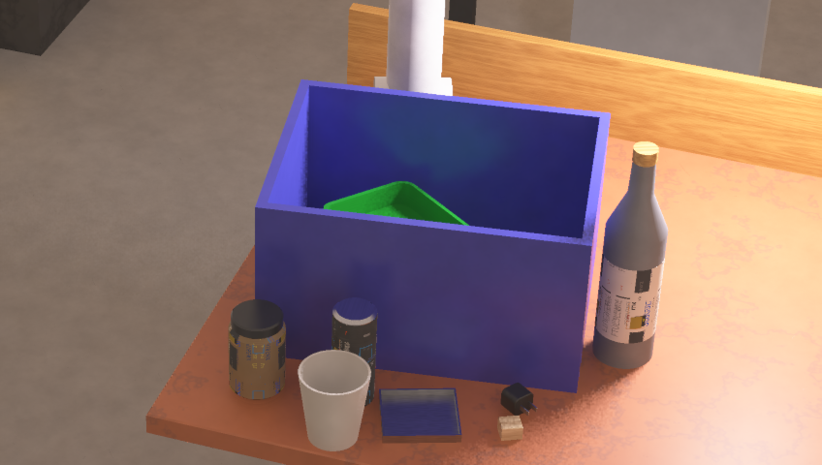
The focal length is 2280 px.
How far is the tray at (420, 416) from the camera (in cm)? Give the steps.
Physical size ≈ 9.4 cm
Edges: (380, 416), (458, 416)
Size in the image = 458 − 380 = 78 px
Depth = focal length × physical size ÷ size in the image = 2280 × 9.4 ÷ 78 = 274.8 cm
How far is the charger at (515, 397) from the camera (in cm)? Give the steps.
Physical size ≈ 4.0 cm
Edges: (504, 388), (529, 409)
Size in the image = √((529 − 504)² + (409 − 388)²) = 33 px
Depth = focal length × physical size ÷ size in the image = 2280 × 4.0 ÷ 33 = 276.4 cm
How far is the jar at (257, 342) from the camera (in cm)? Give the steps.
Physical size ≈ 12.1 cm
Edges: (257, 299), (257, 399)
Size in the image = 399 − 299 = 100 px
Depth = focal length × physical size ÷ size in the image = 2280 × 12.1 ÷ 100 = 275.9 cm
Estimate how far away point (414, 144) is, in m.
2.96
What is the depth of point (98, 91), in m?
4.79
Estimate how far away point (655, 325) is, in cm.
282.1
